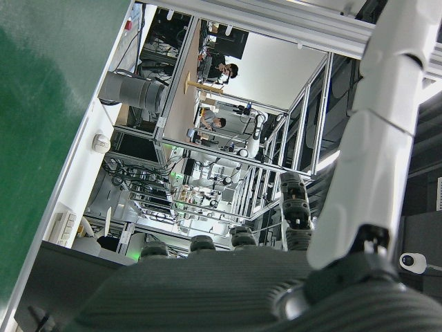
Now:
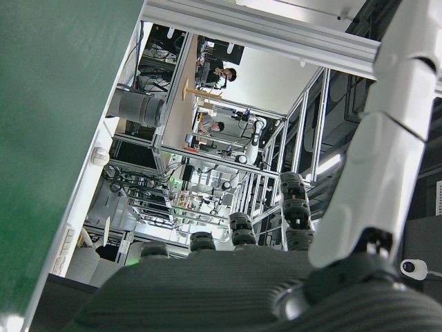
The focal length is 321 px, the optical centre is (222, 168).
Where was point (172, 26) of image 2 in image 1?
[171, 8]
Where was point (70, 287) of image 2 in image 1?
[70, 255]
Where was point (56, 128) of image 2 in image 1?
[57, 79]
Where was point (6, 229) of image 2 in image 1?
[9, 164]
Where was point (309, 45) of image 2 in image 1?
[305, 27]
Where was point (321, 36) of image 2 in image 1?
[317, 18]
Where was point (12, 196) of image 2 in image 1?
[14, 134]
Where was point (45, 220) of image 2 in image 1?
[46, 168]
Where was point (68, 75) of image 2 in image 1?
[68, 29]
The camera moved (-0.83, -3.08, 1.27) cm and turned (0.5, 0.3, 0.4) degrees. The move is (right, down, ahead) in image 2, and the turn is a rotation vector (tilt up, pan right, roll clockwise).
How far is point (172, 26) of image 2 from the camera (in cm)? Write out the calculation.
Same point in image 1: (171, 8)
Lens distortion: small
Corrected for the turn = (171, 8) rotated by (-0.5, -0.3, -0.4) degrees = (168, 12)
Parallax in y = 12 - 26 = -14 px
Pixels from centre = 12 - 168 = -156 px
Depth = (focal length * move down - pixels from centre * move ahead) / parallax = (321 * (-3.08) - (-156) * 1.27) / (-14) = (-988.68 - (-198.12)) / (-14) = -790.56 / (-14) = 56.5 cm
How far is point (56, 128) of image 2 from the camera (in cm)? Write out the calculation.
Same point in image 1: (57, 79)
Lens distortion: small
Corrected for the turn = (57, 79) rotated by (-0.5, -0.3, -0.4) degrees = (55, 83)
Parallax in y = 83 - 128 = -45 px
Pixels from centre = 83 - 168 = -85 px
Depth = (focal length * move down - pixels from centre * move ahead) / parallax = (321 * (-3.08) - (-85) * 1.27) / (-45) = (-988.68 - (-107.95)) / (-45) = -880.73 / (-45) = 19.6 cm
